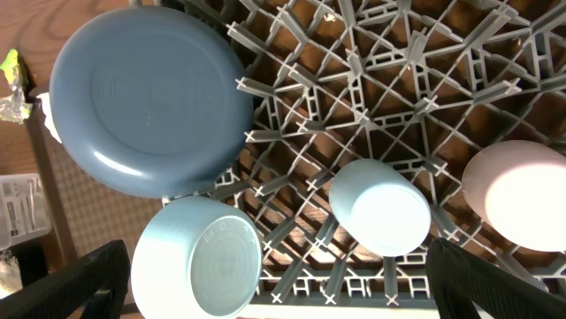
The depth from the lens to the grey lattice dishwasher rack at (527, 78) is 26 centimeters.
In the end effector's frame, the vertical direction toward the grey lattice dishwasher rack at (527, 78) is up.
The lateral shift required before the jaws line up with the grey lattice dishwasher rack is 22 centimeters right.
